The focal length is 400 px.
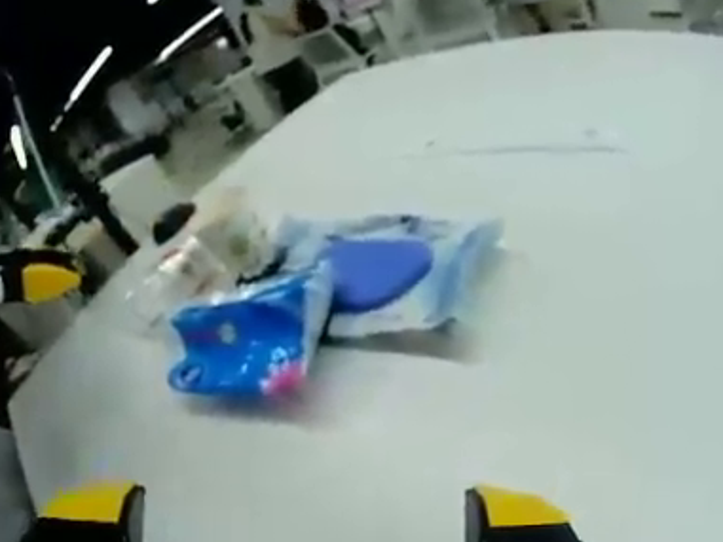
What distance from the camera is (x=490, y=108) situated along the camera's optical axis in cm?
51.0

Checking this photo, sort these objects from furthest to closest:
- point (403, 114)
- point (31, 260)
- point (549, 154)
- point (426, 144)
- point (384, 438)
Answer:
1. point (403, 114)
2. point (426, 144)
3. point (549, 154)
4. point (31, 260)
5. point (384, 438)

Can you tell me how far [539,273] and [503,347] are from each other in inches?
2.63

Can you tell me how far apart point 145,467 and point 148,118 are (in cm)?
503.2

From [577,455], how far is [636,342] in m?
0.078

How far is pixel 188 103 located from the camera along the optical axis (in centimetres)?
423.7

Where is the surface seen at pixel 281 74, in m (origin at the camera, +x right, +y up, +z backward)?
(-0.601, 1.645, -3.013)

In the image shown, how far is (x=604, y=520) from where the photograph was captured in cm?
13.1

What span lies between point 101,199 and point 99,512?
84.6 centimetres

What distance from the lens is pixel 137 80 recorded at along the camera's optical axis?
155.75 inches

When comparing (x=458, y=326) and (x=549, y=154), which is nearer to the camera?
(x=458, y=326)

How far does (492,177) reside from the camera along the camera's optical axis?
1.233ft

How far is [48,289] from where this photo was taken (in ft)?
0.794

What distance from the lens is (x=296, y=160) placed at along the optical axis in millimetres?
644

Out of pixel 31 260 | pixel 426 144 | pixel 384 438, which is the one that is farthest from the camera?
pixel 426 144

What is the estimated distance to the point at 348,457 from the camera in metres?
0.211

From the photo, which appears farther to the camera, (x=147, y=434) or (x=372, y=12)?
(x=372, y=12)

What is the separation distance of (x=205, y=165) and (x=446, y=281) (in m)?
4.250

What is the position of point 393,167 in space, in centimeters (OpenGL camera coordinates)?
(4.1, 12.4, -47.4)

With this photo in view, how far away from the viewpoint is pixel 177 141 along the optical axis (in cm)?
435.5

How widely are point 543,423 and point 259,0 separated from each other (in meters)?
3.640

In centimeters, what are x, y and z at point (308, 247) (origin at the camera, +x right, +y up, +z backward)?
(-5.0, 2.3, -37.8)

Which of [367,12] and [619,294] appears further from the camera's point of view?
[367,12]
